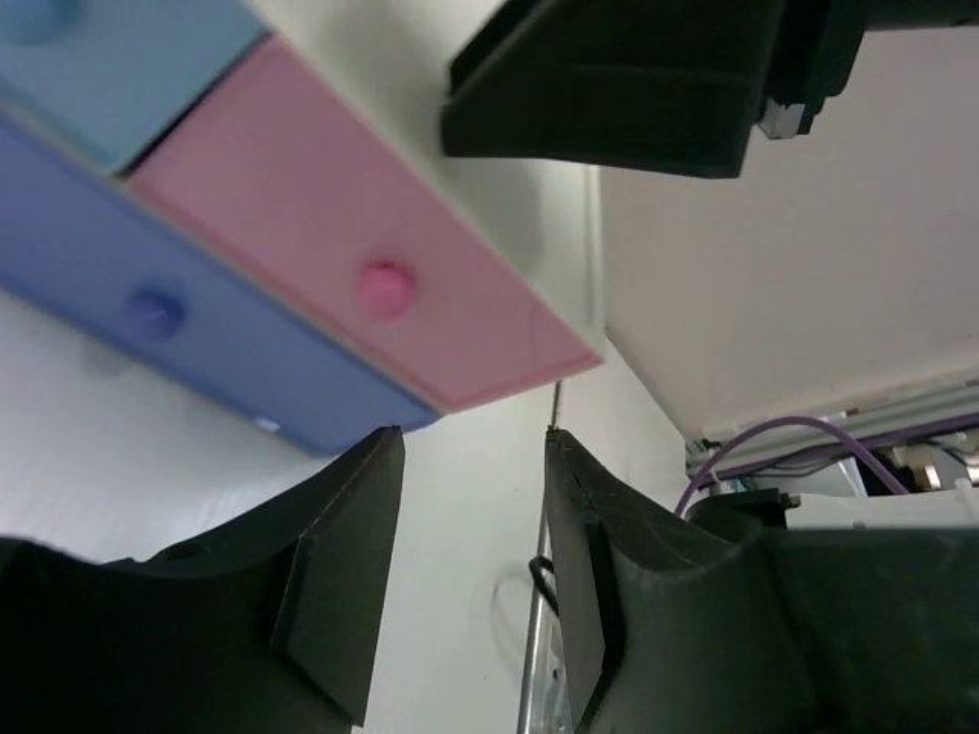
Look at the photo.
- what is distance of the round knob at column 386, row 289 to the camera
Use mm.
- about 200 mm
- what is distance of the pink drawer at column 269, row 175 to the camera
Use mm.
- about 168 mm
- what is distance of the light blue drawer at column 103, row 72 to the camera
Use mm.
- about 143 mm
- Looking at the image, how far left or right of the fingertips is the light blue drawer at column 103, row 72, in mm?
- left: 87 mm
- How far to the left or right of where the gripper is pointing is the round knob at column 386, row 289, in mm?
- left: 29 mm
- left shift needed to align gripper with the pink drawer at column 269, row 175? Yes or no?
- yes
